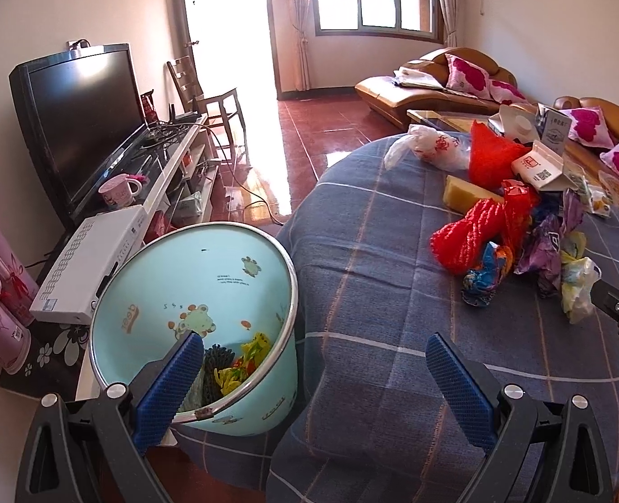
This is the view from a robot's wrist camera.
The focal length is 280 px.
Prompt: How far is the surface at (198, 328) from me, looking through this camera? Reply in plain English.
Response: The surface at (198, 328) sits 38.5 centimetres from the camera.

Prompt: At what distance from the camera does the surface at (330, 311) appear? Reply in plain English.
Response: From the viewpoint of this photo, the surface at (330, 311) is 19.4 centimetres away.

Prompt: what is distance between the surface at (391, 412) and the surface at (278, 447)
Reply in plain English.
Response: The surface at (391, 412) and the surface at (278, 447) sit about 14.6 centimetres from each other.

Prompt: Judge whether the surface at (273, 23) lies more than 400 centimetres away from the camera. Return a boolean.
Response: False

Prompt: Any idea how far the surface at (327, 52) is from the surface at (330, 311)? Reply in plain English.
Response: In the real scene, the surface at (327, 52) and the surface at (330, 311) are separated by 362.8 centimetres, point to point.

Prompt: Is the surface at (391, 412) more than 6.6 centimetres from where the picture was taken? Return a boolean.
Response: True

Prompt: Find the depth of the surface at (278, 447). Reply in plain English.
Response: Looking through the camera, the surface at (278, 447) is about 21.8 centimetres away.

